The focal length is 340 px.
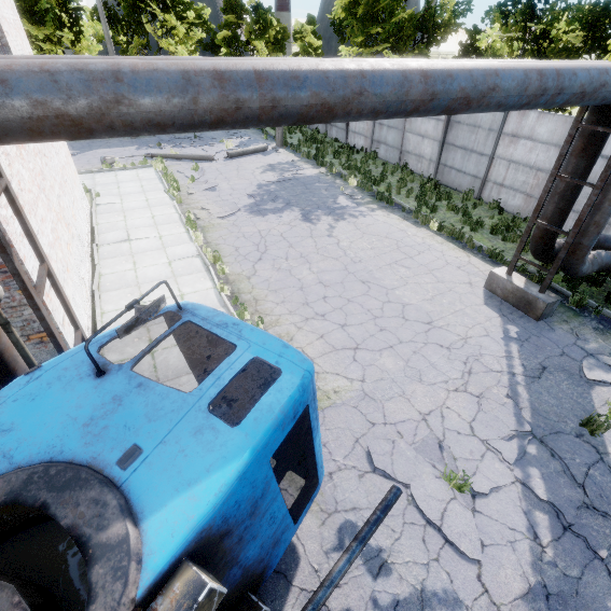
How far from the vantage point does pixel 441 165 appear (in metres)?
17.5

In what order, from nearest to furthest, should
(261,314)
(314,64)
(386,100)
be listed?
(314,64) → (386,100) → (261,314)

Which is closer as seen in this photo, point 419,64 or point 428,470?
point 419,64

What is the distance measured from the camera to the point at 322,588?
2.96m

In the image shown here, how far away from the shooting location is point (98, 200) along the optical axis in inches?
582

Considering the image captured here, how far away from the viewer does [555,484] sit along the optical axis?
547cm

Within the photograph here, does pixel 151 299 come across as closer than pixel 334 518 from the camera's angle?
No

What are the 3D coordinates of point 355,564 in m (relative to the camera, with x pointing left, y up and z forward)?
(-0.68, -3.53, 4.58)

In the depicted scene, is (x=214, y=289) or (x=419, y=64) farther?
(x=214, y=289)

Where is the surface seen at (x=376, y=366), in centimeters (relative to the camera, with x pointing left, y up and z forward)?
(-156, -136, 753)

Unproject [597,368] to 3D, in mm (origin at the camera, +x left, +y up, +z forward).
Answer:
(-6501, -1400, 7642)

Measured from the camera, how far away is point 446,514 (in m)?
5.08

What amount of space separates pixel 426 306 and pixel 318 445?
251 inches

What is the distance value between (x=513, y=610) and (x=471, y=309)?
6.59 m

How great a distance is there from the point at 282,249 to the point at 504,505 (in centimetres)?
912

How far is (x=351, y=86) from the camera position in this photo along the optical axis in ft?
12.3

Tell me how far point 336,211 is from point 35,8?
23015 mm

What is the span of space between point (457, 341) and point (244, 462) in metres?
7.11

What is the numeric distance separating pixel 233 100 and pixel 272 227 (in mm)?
9956

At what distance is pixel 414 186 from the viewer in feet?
57.2

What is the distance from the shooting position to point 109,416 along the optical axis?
278 cm

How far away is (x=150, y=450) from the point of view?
8.36 feet

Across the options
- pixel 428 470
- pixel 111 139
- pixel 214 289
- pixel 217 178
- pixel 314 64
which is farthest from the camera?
pixel 111 139
